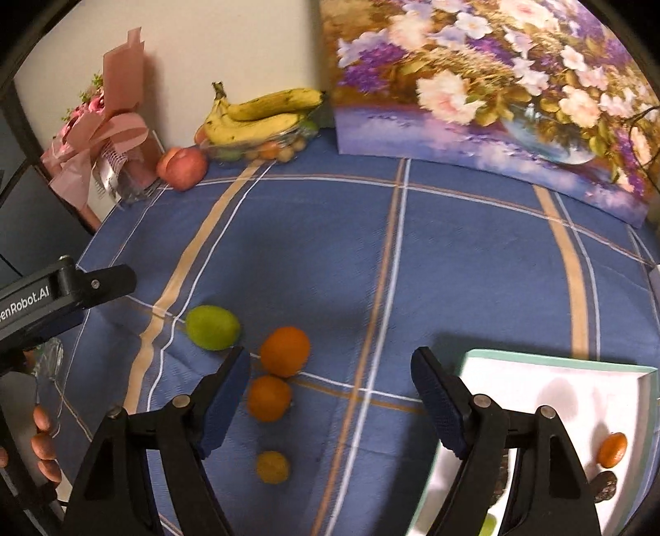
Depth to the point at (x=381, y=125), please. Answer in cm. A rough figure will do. 28 cm
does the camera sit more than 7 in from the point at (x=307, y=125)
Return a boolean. True
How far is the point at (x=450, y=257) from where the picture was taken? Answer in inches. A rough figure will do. 8 in
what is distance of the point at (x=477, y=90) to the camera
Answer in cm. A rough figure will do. 20 cm
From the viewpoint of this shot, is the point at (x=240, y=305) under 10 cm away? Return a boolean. False
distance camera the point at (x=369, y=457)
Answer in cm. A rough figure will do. 15 cm
